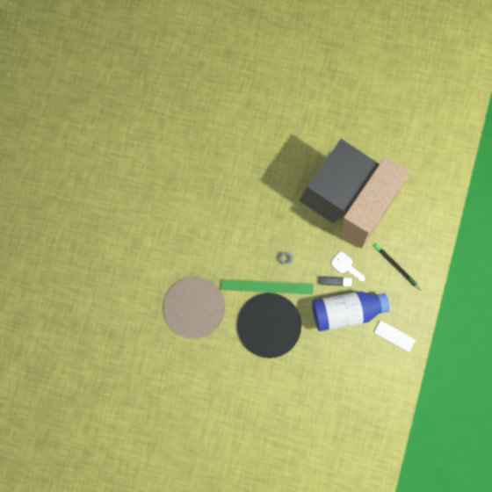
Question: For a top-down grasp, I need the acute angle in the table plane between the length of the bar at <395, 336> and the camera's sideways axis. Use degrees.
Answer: 29

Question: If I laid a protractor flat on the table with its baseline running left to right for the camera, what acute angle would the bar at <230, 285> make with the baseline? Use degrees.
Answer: 3

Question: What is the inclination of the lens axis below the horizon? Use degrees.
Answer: 86

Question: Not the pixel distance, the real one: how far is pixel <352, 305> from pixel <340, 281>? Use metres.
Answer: 0.05

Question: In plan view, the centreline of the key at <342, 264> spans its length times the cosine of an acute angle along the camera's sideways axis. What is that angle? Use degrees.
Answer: 39

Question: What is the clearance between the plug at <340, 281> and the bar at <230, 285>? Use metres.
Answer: 0.01

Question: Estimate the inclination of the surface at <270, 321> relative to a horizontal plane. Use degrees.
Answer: 0

